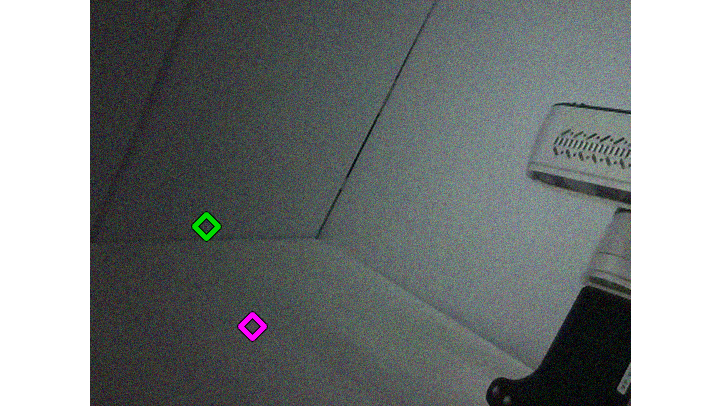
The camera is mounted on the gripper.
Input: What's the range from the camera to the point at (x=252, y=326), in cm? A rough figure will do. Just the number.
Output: 58
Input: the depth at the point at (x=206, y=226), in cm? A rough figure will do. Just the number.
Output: 71
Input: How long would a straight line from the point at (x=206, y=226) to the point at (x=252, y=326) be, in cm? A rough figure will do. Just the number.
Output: 16
